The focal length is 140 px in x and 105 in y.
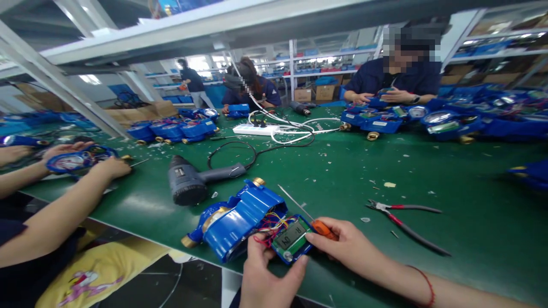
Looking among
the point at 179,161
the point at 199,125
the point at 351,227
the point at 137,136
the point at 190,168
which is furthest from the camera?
the point at 137,136

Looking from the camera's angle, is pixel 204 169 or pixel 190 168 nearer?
pixel 190 168

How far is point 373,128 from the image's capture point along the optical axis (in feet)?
1.676

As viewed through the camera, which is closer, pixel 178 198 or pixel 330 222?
pixel 330 222

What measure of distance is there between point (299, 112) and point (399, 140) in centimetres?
58.0

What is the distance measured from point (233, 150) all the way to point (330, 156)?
37.8 centimetres

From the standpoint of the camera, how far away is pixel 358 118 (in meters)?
0.546

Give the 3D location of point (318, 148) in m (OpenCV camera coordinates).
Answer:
(0.161, -0.036, 0.522)

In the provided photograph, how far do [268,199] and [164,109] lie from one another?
1000 millimetres

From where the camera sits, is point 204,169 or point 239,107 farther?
point 239,107

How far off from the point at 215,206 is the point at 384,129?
62.4cm

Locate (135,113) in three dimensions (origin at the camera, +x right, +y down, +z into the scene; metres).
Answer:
(-0.720, -0.287, 0.699)

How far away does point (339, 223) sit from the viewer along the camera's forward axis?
0.210 metres

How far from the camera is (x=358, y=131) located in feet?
2.067

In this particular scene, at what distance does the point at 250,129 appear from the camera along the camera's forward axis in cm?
69.0

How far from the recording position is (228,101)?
3.946ft

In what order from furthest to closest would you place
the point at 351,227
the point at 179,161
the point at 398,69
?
1. the point at 398,69
2. the point at 179,161
3. the point at 351,227

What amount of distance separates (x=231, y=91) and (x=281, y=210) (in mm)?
1263

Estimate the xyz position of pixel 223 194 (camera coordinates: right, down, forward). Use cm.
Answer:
(-14.4, 14.1, 36.6)

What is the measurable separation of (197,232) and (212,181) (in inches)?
6.92

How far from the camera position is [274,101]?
1.137 m

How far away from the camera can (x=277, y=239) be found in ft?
0.666

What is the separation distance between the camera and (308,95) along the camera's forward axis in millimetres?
4046
